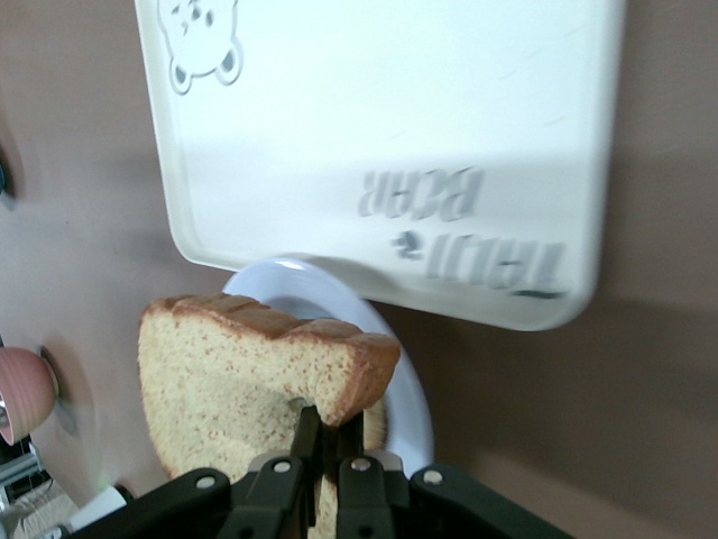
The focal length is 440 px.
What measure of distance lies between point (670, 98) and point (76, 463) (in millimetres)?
1156

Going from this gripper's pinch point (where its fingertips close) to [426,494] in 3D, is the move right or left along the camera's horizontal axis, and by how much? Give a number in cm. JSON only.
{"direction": "right", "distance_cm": 2.7}

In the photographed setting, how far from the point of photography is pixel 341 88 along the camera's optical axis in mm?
277

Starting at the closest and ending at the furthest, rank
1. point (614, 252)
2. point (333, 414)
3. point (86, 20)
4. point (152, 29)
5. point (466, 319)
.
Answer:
point (333, 414)
point (614, 252)
point (466, 319)
point (152, 29)
point (86, 20)

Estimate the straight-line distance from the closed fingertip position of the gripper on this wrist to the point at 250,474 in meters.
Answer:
0.047

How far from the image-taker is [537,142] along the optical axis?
0.212 m

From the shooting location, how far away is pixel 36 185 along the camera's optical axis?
674 mm

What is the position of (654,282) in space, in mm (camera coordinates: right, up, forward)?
(136, -5, 200)

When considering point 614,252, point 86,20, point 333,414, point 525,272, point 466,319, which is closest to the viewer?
point 333,414

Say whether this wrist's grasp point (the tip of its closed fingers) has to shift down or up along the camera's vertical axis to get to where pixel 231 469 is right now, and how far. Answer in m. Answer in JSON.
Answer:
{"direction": "down", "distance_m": 0.023}

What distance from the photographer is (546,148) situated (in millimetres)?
211

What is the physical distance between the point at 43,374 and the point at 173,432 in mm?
869

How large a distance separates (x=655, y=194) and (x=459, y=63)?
0.378 feet

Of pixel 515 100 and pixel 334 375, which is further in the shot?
pixel 515 100

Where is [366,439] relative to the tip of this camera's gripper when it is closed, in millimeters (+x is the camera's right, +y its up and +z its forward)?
(14, -51, 122)

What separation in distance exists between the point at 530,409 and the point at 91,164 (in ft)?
1.835

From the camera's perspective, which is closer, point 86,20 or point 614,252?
point 614,252

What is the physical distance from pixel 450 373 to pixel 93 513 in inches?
33.95

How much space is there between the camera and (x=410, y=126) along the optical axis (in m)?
0.253

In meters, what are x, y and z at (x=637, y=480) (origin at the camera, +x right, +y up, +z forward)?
(0.144, -0.109, 0.224)

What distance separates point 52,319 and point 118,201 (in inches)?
16.82

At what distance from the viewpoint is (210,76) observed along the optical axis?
352 millimetres

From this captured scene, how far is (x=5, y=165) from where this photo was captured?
2.447 ft

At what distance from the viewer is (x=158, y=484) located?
65.1cm

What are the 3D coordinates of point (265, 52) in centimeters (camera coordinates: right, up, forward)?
(-6.9, 15.7, 30.9)

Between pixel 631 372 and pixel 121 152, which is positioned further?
pixel 121 152

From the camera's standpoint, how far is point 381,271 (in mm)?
290
